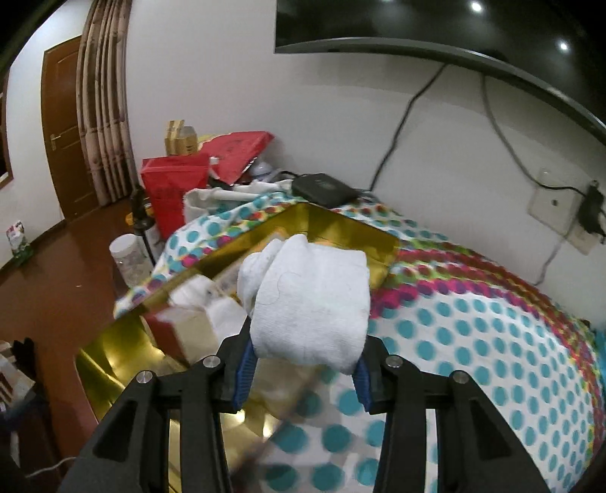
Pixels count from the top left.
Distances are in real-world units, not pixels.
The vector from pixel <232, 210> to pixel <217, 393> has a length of 0.360 meters.
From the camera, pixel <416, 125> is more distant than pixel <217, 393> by 0.264 meters.
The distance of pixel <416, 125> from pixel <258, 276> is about 0.399 meters.
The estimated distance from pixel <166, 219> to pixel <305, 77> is 0.433 meters.
